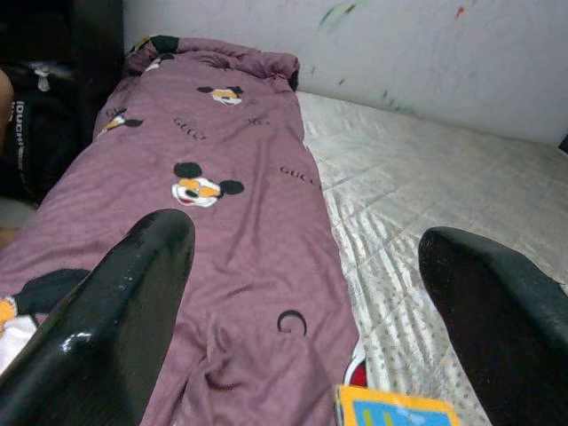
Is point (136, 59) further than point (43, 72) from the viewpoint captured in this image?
Yes

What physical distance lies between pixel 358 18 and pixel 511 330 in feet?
4.58

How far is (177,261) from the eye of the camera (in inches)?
3.50

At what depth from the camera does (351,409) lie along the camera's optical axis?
40.3cm

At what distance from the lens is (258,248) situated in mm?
569

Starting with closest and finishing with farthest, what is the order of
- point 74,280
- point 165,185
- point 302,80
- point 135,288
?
1. point 135,288
2. point 74,280
3. point 165,185
4. point 302,80

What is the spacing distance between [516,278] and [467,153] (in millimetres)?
1346

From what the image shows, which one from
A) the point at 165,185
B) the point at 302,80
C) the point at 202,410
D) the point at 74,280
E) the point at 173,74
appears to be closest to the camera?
the point at 202,410

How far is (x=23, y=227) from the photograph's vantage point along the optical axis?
1.776 feet

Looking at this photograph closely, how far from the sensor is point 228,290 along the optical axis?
0.49m

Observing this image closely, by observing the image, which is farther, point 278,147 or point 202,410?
point 278,147

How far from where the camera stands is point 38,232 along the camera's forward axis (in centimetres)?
51.8

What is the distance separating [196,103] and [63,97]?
387mm

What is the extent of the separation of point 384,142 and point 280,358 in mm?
913

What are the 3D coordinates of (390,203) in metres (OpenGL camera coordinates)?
(0.240, 0.021, -0.839)

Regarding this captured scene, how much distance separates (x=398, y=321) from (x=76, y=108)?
101.1cm

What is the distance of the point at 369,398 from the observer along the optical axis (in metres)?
0.42

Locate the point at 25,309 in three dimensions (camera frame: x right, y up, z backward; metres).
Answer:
(-0.293, -0.109, -0.405)

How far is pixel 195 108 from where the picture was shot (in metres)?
0.93

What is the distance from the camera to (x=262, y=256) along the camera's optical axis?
55.6 centimetres

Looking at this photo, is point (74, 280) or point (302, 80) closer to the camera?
point (74, 280)

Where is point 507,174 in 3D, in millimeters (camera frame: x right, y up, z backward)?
(731, 127, -1191)

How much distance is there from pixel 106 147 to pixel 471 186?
0.95 meters
